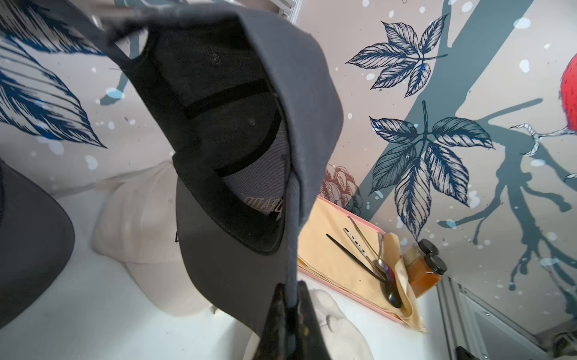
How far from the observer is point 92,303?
0.254 m

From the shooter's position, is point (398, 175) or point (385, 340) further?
point (398, 175)

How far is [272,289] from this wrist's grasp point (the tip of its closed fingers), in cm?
1.4

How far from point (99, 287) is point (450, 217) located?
0.757 metres

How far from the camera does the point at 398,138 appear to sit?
560mm

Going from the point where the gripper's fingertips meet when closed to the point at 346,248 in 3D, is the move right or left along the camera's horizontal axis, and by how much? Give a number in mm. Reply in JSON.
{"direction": "right", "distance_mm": 149}

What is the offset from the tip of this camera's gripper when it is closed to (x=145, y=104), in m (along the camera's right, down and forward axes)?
(-0.101, -0.098, 0.049)

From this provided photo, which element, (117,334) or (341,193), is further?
(341,193)

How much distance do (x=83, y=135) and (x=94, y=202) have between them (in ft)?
0.393

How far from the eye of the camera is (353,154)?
2.066ft

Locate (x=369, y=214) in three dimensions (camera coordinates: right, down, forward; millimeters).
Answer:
(268, 119, 663)

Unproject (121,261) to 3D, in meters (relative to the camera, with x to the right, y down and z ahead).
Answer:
(-0.246, 0.118, 0.300)

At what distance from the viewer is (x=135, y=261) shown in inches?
11.74

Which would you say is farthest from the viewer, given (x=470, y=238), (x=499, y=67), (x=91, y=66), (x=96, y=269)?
(x=470, y=238)

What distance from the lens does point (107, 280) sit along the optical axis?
0.277 metres

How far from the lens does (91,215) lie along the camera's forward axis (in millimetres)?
336

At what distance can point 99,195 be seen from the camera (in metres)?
0.368

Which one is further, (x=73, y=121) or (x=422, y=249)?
(x=422, y=249)

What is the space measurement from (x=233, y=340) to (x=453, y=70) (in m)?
0.665

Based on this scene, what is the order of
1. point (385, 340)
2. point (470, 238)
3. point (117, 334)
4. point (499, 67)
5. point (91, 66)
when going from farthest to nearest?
point (470, 238), point (499, 67), point (385, 340), point (91, 66), point (117, 334)

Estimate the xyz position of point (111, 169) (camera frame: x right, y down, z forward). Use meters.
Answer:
(-0.375, -0.012, 0.431)

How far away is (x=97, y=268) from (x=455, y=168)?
75.1 centimetres

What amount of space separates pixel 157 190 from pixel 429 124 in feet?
2.021

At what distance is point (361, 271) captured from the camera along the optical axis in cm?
47.1

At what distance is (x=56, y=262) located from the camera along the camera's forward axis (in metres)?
0.251

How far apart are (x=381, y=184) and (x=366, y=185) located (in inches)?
1.67

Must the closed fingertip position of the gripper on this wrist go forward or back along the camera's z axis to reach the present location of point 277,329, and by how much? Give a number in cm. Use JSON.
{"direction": "back", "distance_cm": 2.8}
